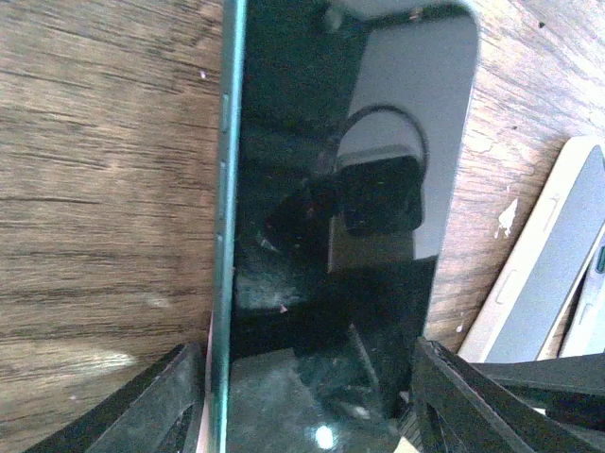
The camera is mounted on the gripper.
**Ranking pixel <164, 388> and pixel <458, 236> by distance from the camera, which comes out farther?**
pixel <458, 236>

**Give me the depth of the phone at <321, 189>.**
8.7 cm

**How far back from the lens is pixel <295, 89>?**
7.8 cm

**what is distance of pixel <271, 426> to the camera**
9.9 cm

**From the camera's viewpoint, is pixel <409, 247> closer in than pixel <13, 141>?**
no

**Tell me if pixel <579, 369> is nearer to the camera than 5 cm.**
no

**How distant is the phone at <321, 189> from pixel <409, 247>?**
3.9 cm

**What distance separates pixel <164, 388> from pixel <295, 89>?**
6.6 cm

